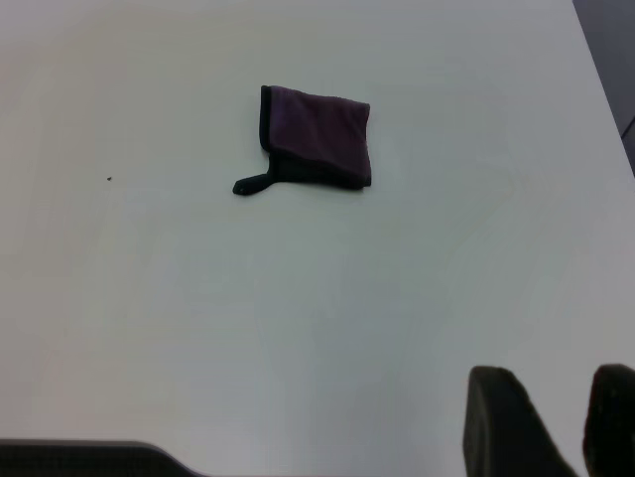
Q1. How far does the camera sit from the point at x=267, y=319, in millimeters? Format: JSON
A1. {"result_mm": 508}

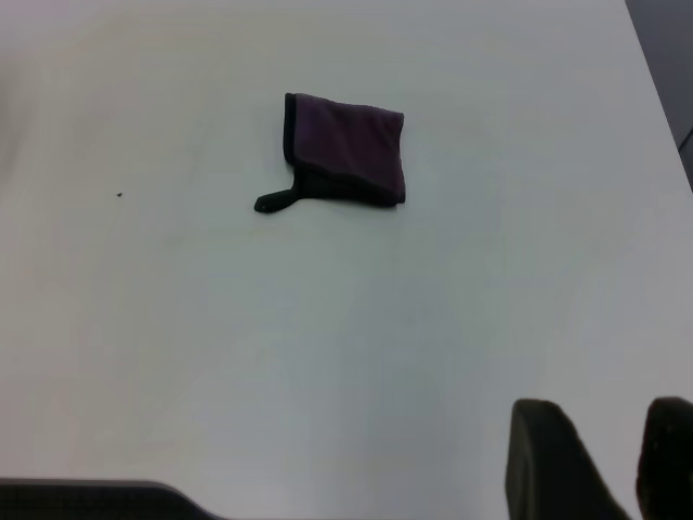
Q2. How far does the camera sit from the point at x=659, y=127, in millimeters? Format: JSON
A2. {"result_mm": 652}

